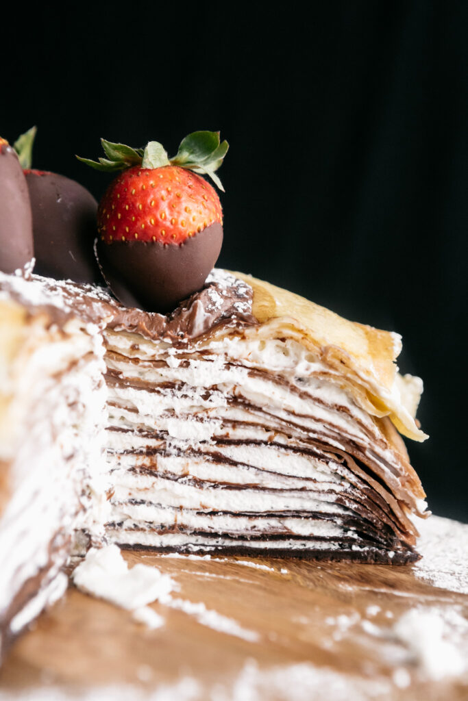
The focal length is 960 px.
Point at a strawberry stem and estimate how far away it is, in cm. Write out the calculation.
Pixel: (156, 156)
Endpoints: (78, 159), (227, 152)
Span in pixels = √((227 - 78)² + (159 - 152)²) = 149 px
Physical span ≈ 3.8 cm
Distance from the camera = focal length · physical span / span in pixels = 960 · 3.8 / 149 = 24.5 cm
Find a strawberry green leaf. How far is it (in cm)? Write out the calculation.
Pixel: (104, 165)
Endpoints: (78, 159), (125, 168)
Span in pixels = √((125 - 78)² + (168 - 159)²) = 48 px
Physical span ≈ 1.2 cm
Distance from the camera = focal length · physical span / span in pixels = 960 · 1.2 / 48 = 24.0 cm
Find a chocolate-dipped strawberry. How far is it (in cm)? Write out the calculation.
Pixel: (159, 221)
Endpoints: (143, 308), (186, 137)
Span in pixels = √((186 - 143)² + (308 - 137)²) = 176 px
Physical span ≈ 4.4 cm
Distance from the camera = focal length · physical span / span in pixels = 960 · 4.4 / 176 = 24.0 cm
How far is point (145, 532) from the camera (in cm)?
25.6
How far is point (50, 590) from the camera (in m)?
0.207
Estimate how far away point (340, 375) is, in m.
0.251
